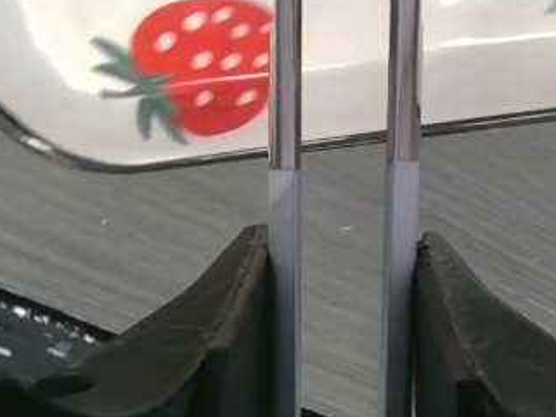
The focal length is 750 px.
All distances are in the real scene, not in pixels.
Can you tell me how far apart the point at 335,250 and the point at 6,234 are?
0.129 meters

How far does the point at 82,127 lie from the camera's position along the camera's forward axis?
254 millimetres

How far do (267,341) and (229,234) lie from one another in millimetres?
179

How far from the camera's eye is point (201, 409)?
0.070m

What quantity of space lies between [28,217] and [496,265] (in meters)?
0.184

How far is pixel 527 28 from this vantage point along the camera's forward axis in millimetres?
225

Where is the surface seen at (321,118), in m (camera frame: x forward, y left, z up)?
(0.243, -0.015, 0.030)

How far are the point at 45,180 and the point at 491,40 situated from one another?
6.63 inches

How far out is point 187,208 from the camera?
0.951 ft

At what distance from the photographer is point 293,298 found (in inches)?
5.17

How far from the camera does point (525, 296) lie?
0.307 metres

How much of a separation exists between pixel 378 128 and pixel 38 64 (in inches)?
4.35

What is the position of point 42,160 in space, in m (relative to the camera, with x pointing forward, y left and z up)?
(0.280, 0.084, 0.018)

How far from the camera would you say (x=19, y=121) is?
249 millimetres

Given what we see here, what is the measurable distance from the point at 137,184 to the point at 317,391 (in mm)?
139

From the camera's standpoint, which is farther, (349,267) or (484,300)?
(349,267)

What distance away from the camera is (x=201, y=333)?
9.4 centimetres

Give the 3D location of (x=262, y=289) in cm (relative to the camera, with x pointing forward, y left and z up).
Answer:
(11.5, 0.2, -1.2)

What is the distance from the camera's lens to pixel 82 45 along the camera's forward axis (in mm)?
243
